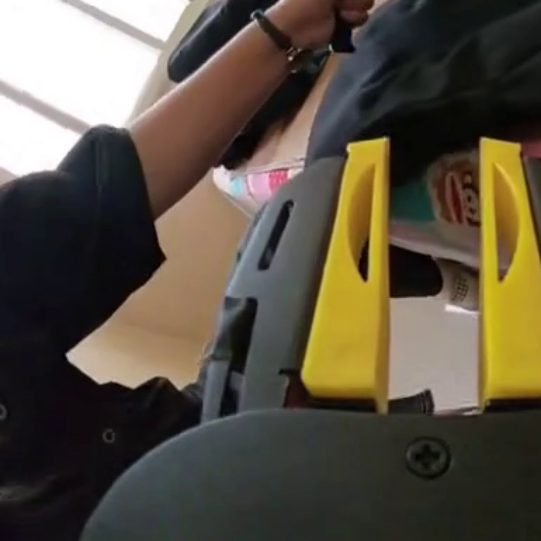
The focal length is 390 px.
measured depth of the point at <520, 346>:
6.0cm
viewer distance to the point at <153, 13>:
157.6cm
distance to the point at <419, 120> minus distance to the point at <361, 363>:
16.6cm
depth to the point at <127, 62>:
160.1cm
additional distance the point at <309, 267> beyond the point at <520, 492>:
4.1cm
